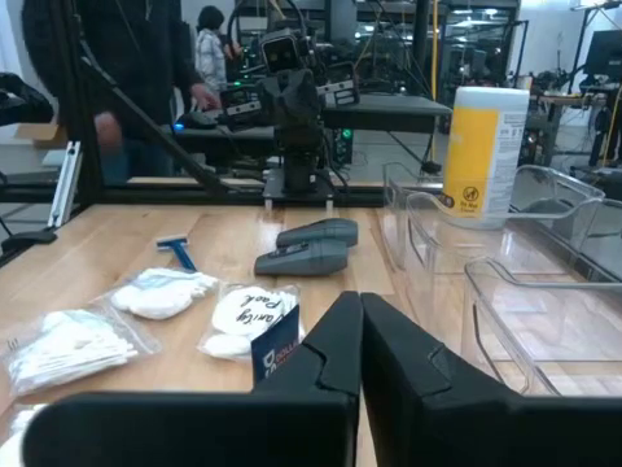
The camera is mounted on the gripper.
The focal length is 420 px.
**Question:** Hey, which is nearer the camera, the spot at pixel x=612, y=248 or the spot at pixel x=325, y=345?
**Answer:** It looks like the spot at pixel x=325, y=345 is nearer.

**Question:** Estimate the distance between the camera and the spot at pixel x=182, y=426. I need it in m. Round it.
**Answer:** That's 0.03 m.

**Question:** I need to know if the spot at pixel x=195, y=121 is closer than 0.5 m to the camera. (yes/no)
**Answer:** No.

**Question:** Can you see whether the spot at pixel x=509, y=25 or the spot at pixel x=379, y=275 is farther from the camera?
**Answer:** It's the spot at pixel x=509, y=25.

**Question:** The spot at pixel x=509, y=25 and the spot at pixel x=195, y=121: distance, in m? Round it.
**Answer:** Estimated: 4.84 m.

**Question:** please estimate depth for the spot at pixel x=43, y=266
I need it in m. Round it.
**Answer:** Looks like 0.52 m.

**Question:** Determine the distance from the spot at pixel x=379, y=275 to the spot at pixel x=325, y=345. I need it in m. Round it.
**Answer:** About 0.45 m, straight-line.

